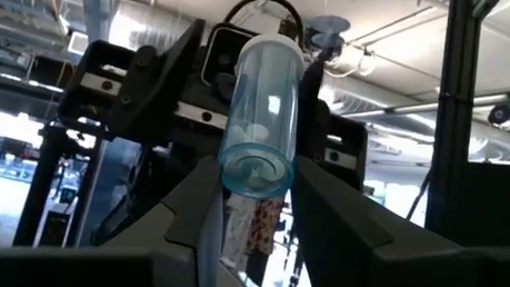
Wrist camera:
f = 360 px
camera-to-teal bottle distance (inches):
4
